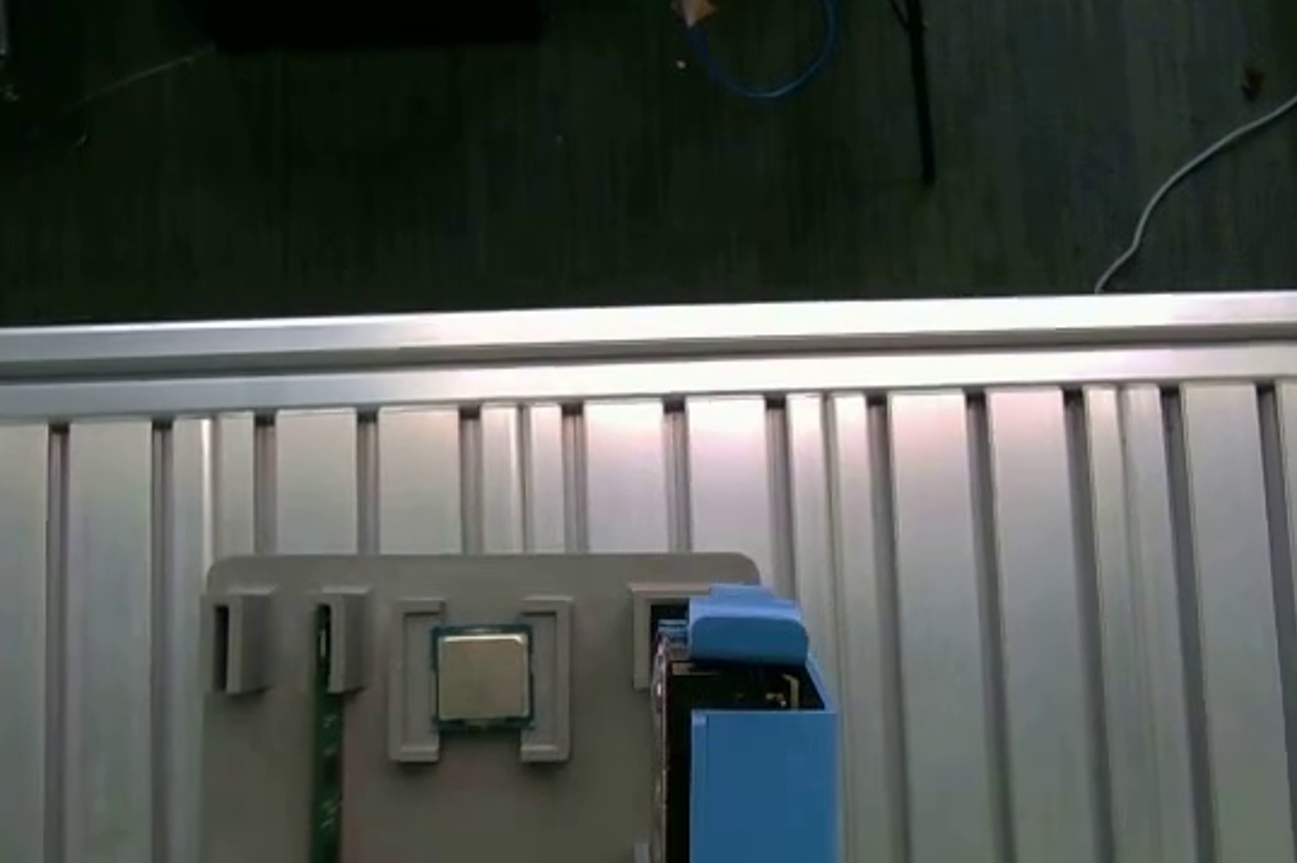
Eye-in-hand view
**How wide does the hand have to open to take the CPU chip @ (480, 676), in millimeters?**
33

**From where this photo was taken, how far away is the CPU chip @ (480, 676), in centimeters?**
34.0

